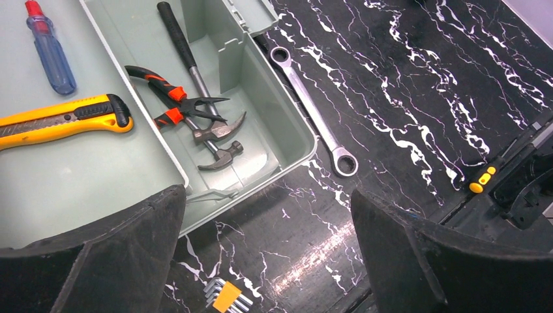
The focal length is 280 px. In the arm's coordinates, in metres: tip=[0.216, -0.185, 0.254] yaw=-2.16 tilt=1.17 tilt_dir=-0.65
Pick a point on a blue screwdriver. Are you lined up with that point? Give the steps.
Blue screwdriver: pixel (39, 23)
Where the gripper would land if lowered straight down: (246, 223)
Gap right in the image ≈ -0.209 m
Gap up in the image ≈ 0.176 m
Image right, in the arm's axes = (cos(yaw), sin(yaw)) = (cos(-2.16), sin(-2.16)) = (-0.556, -0.831)
Image up, in the arm's axes = (-sin(yaw), cos(yaw)) = (0.831, -0.556)
Move = gap right × image right + gap up × image up = -0.209 × (-0.556, -0.831) + 0.176 × (0.831, -0.556) = (0.262, 0.076) m
Goal = tip + move = (0.216, -0.185) + (0.262, 0.076) = (0.478, -0.109) m
Length of the move = √(0.262² + 0.076²) = 0.273 m
Lined up (within 0.02 m)? 0.273 ≥ 0.02, so no
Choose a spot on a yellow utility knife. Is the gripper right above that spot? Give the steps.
Yellow utility knife: pixel (96, 113)
Where the gripper would land if lowered straight down: (246, 223)
Gap right in the image ≈ -0.142 m
Gap up in the image ≈ 0.084 m
Image right, in the arm's axes = (cos(yaw), sin(yaw)) = (cos(-2.16), sin(-2.16)) = (-0.556, -0.831)
Image up, in the arm's axes = (-sin(yaw), cos(yaw)) = (0.831, -0.556)
Move = gap right × image right + gap up × image up = -0.142 × (-0.556, -0.831) + 0.084 × (0.831, -0.556) = (0.149, 0.071) m
Goal = tip + move = (0.216, -0.185) + (0.149, 0.071) = (0.365, -0.114) m
Length of the move = √(0.149² + 0.071²) = 0.165 m
Lined up (within 0.02 m)? 0.165 ≥ 0.02, so no
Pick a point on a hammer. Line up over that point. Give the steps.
Hammer: pixel (220, 130)
Where the gripper would land if lowered straight down: (246, 223)
Gap right in the image ≈ -0.040 m
Gap up in the image ≈ 0.120 m
Image right, in the arm's axes = (cos(yaw), sin(yaw)) = (cos(-2.16), sin(-2.16)) = (-0.556, -0.831)
Image up, in the arm's axes = (-sin(yaw), cos(yaw)) = (0.831, -0.556)
Move = gap right × image right + gap up × image up = -0.040 × (-0.556, -0.831) + 0.120 × (0.831, -0.556) = (0.122, -0.033) m
Goal = tip + move = (0.216, -0.185) + (0.122, -0.033) = (0.338, -0.218) m
Length of the move = √(0.122² + (-0.033)²) = 0.126 m
Lined up already (within 0.02 m)? 0.126 ≥ 0.02, so no
